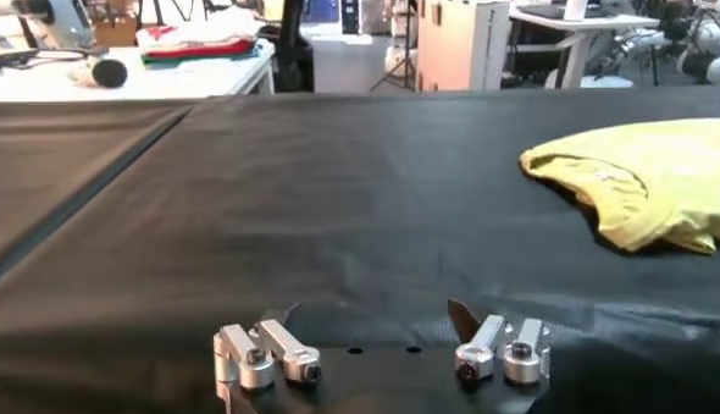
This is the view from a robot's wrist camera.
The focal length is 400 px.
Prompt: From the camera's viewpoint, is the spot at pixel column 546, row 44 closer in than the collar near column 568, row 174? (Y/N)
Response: N

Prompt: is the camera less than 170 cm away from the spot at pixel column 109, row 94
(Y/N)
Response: Y

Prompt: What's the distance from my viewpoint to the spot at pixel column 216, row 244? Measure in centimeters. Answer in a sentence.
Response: The spot at pixel column 216, row 244 has a depth from the camera of 36.2 cm.

